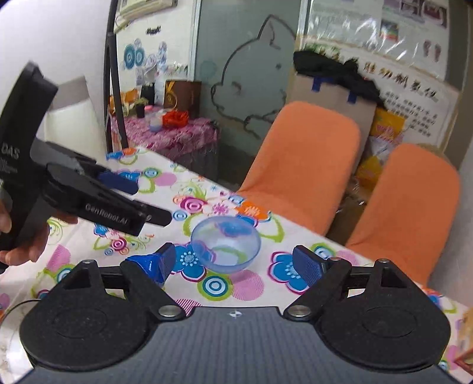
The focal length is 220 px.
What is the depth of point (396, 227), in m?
0.625
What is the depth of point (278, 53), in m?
1.118
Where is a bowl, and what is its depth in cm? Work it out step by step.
Position in the image: (226, 244)
Edges: (193, 229), (255, 258)
Size in pixels = √((255 - 193)² + (258 - 229)²) = 68 px
Real size ≈ 9.9 cm
Distance = focal length · real size / size in pixels = 220 · 9.9 / 68 = 32.0 cm
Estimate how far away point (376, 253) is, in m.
0.653
